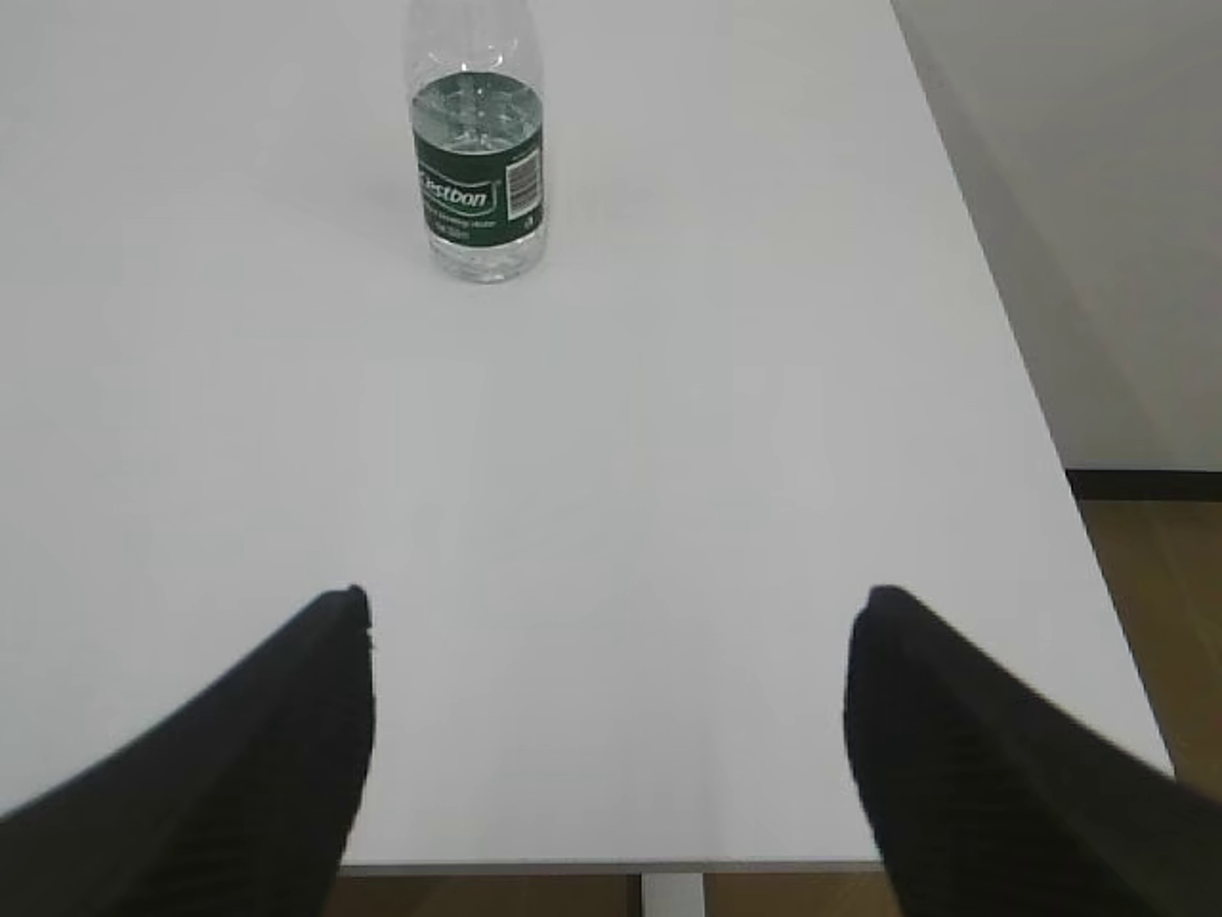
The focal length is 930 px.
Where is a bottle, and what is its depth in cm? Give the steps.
Location: (472, 48)
Opposite edges: (415, 142), (541, 139)
Apparent size = √((541 - 415)² + (142 - 139)²) = 126 px
Real size ≈ 5.5 cm
Depth = focal length × real size / apparent size = 930 × 5.5 / 126 = 40.6 cm
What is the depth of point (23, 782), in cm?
31.3
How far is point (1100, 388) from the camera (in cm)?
110.9
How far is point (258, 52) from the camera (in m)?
0.572
